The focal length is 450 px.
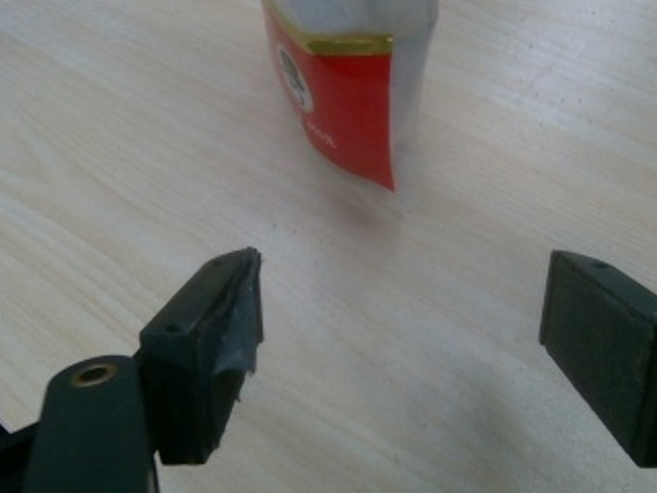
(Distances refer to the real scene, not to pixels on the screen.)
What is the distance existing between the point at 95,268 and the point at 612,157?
0.191 metres

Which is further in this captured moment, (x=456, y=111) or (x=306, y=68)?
(x=456, y=111)

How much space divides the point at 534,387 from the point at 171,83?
18.9cm

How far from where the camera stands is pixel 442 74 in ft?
0.625

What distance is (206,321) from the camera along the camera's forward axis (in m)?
0.070

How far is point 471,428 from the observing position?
119 millimetres

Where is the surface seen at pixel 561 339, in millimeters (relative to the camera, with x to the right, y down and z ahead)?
(48, 19, 88)

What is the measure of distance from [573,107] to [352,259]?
4.45 inches

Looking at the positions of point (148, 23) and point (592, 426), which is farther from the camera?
point (148, 23)

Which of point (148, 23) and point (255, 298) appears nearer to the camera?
point (255, 298)

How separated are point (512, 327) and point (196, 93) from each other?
0.526ft

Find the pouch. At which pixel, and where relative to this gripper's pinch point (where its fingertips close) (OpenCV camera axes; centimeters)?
[348, 93], offset (-1.2, -4.8, 1.0)

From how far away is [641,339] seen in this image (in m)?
0.065

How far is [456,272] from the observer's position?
14.3cm

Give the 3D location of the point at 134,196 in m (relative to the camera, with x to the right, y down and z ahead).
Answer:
(-0.072, -0.019, 0.172)

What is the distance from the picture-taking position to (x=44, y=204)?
0.175 m

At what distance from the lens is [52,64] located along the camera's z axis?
0.220 metres

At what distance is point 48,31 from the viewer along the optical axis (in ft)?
0.772
